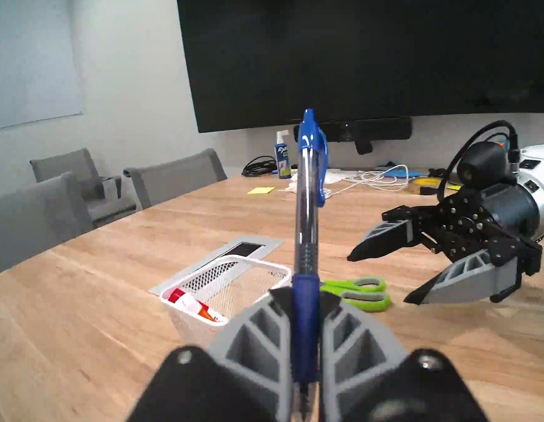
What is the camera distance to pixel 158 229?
821mm

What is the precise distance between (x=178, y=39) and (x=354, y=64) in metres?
1.03

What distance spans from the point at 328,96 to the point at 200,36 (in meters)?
0.69

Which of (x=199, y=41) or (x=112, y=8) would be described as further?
(x=112, y=8)

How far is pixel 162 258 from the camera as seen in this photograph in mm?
635

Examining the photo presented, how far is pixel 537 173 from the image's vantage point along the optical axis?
260mm

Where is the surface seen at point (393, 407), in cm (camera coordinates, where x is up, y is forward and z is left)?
(-4.3, 5.9, -2.6)

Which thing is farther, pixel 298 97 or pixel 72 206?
pixel 298 97

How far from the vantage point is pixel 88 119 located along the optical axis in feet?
7.63

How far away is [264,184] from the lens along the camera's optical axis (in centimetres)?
119.2

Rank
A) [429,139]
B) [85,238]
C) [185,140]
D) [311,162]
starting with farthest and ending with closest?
[185,140], [429,139], [85,238], [311,162]

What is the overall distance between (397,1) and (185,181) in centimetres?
101.4

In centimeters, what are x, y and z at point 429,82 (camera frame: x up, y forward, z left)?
(42.1, 90.0, -50.4)

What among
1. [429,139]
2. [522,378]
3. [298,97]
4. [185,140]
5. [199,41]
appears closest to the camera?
[522,378]

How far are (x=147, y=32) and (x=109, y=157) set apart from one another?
3.351 ft

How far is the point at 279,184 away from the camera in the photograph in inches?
45.71

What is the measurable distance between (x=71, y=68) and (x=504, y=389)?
295.9 centimetres

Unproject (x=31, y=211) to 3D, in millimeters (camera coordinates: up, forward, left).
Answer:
(2, 889, 744)

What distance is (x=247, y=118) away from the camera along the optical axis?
135.2cm

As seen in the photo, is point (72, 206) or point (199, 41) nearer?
point (72, 206)

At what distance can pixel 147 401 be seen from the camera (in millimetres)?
65

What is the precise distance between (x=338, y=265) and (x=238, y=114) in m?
1.06

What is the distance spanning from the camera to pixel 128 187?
92.33 inches
